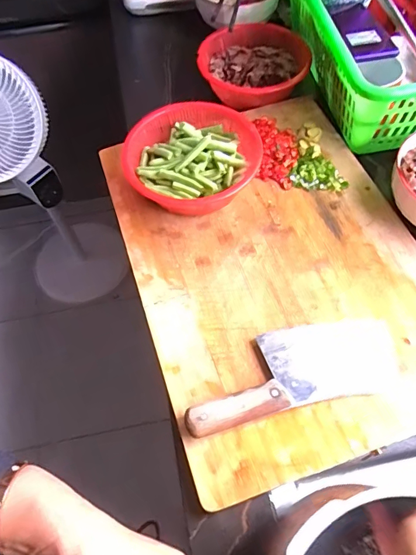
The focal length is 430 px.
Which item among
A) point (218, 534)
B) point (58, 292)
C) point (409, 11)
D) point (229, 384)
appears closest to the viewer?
point (218, 534)

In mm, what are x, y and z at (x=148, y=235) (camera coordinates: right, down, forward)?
(-76, -53, 546)

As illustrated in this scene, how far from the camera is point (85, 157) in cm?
145.7

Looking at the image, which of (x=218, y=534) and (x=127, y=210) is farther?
(x=127, y=210)

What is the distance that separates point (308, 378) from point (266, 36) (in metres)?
0.544

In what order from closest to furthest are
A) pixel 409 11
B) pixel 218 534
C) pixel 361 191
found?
pixel 218 534 → pixel 361 191 → pixel 409 11

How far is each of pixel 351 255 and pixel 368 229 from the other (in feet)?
0.150

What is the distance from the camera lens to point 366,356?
0.452 metres

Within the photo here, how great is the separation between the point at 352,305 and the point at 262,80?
1.240ft

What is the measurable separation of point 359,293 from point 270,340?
0.403ft

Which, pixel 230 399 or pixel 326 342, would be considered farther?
pixel 326 342

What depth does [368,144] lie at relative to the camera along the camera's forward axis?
592 mm

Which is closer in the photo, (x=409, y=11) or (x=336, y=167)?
(x=336, y=167)

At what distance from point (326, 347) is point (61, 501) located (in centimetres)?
29.6

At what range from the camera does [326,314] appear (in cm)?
48.4

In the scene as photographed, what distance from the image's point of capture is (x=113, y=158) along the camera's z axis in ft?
2.023

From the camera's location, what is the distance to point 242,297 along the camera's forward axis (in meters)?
0.497

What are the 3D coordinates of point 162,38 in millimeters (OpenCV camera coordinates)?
(-92, -479, 861)

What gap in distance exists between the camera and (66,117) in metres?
1.279

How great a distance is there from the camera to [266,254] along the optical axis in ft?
1.732

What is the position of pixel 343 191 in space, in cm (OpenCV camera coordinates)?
(17.9, -11.3, 56.4)

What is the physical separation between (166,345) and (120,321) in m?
0.999

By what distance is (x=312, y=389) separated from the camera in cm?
43.3
